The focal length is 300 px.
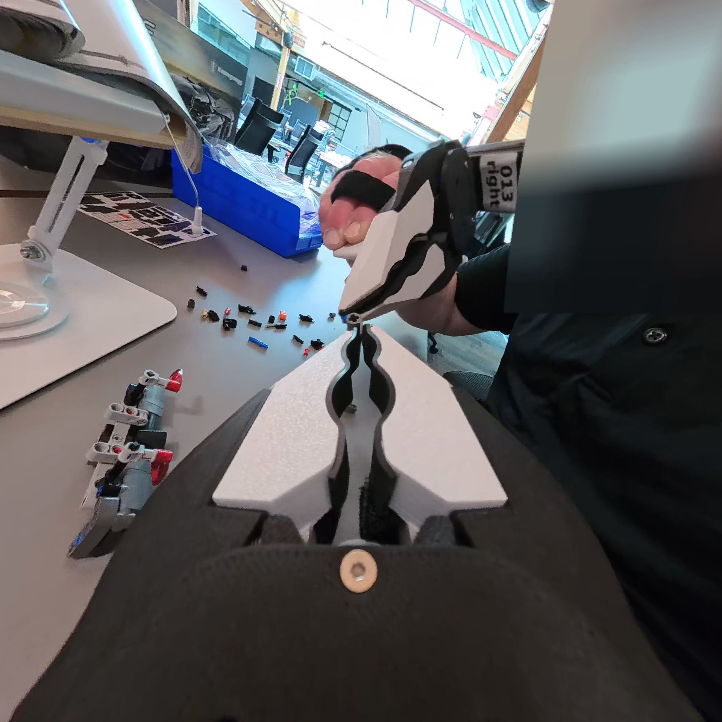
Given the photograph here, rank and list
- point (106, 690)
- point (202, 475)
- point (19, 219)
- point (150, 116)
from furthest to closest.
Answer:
point (19, 219), point (150, 116), point (202, 475), point (106, 690)

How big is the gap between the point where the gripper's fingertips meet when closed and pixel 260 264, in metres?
0.44

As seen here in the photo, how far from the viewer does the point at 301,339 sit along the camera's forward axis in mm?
401

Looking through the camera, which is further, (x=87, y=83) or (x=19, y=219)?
(x=19, y=219)

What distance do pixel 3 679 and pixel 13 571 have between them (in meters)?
0.04

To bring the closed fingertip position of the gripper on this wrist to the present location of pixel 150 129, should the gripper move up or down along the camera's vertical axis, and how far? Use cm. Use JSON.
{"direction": "up", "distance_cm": 16.7}

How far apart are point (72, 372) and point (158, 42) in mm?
593

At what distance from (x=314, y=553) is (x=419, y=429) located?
0.131 feet

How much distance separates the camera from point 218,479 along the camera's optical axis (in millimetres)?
68

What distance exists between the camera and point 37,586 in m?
0.14

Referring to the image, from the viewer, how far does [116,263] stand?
1.171 ft

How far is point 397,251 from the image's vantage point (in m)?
0.17

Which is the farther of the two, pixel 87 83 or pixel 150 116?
pixel 150 116

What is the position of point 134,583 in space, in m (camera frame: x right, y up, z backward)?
(-0.038, -0.038, -0.051)

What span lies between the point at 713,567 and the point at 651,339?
0.15m

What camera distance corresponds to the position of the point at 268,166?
66.5cm

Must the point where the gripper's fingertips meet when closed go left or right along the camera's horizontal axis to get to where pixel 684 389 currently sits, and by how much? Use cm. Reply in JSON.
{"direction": "right", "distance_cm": 21.6}

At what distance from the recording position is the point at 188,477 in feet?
0.22

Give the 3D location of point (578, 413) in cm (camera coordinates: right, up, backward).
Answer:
(17.6, -4.2, -24.4)

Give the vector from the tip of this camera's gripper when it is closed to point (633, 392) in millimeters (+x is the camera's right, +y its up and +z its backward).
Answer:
(200, -38, -70)

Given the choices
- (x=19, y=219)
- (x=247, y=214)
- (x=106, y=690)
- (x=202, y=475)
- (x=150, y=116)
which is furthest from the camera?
(x=247, y=214)

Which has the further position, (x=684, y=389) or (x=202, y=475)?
(x=684, y=389)

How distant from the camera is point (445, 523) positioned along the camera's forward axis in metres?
0.06

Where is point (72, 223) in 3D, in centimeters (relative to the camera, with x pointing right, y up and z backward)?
(-36.3, 17.3, -38.2)

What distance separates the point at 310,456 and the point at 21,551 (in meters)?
0.18

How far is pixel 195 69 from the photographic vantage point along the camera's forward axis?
551mm

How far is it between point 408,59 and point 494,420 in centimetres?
652.4
